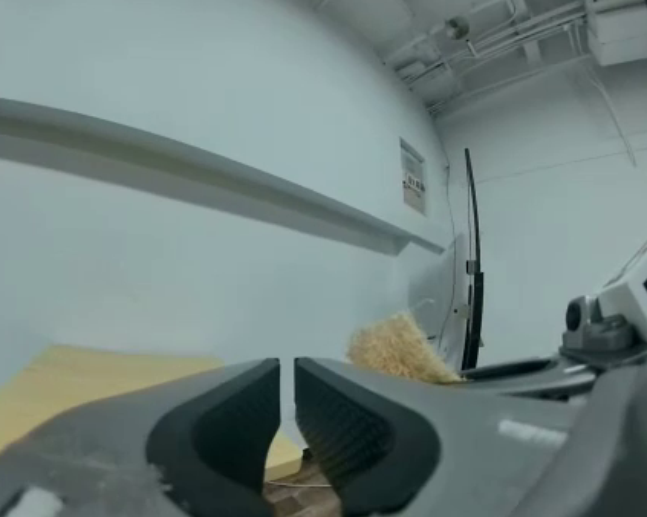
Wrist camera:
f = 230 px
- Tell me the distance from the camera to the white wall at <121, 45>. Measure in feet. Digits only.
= 1.3
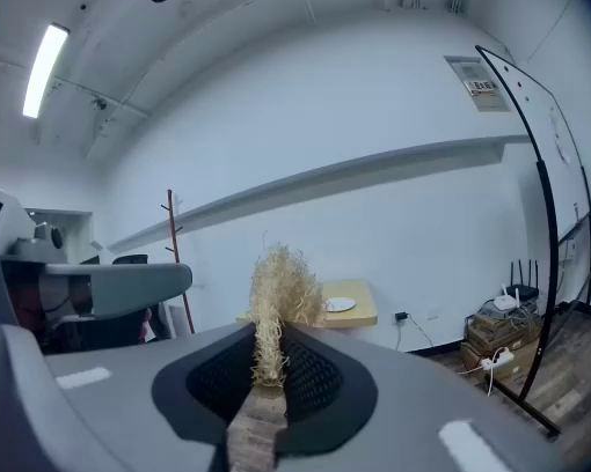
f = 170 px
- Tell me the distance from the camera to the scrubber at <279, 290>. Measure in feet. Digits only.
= 0.4
